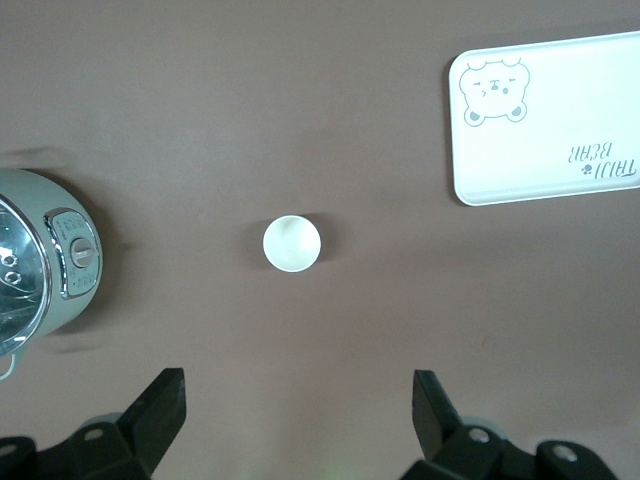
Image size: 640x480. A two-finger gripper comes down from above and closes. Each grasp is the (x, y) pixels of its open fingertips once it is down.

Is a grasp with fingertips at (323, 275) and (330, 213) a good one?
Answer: No

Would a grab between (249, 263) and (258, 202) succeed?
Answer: No

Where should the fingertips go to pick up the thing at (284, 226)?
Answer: [[264, 226], [322, 248]]

